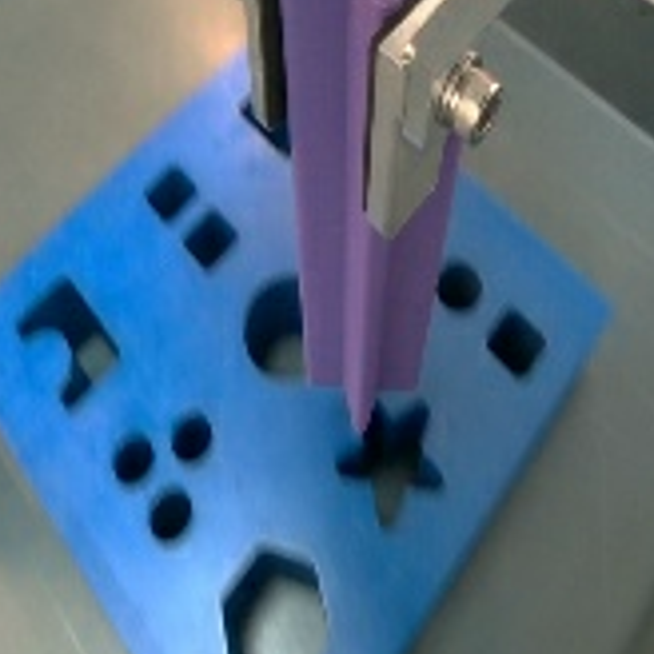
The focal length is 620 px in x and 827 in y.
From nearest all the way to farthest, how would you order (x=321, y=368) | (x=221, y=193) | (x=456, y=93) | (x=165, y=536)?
(x=456, y=93)
(x=321, y=368)
(x=165, y=536)
(x=221, y=193)

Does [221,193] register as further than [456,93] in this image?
Yes

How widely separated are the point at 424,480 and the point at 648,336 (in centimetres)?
15.1

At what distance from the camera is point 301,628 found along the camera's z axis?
29.3cm

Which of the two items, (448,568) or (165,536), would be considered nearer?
(448,568)

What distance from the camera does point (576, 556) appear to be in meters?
0.30

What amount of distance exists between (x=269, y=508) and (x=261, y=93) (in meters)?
0.15

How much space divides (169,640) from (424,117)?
195 mm

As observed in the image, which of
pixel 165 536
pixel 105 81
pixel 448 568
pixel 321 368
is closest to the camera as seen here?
pixel 321 368

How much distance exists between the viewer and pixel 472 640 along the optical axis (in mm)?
290

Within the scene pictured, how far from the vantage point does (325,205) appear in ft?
0.55

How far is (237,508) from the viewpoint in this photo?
0.861 feet

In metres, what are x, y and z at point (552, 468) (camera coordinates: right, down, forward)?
(0.112, 0.052, 0.317)

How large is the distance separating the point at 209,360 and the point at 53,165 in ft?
0.62

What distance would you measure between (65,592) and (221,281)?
0.443 ft

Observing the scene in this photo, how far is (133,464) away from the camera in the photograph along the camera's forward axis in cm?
28.5

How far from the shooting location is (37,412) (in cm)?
28.0

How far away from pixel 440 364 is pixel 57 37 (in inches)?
13.28

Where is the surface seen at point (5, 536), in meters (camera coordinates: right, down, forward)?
(-0.161, 0.079, 0.311)

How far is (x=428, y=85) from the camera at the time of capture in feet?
0.35

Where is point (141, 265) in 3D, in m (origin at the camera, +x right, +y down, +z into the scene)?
(-0.093, -0.023, 0.306)

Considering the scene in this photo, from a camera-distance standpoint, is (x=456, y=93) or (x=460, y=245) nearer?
(x=456, y=93)

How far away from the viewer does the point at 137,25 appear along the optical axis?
43.9 centimetres
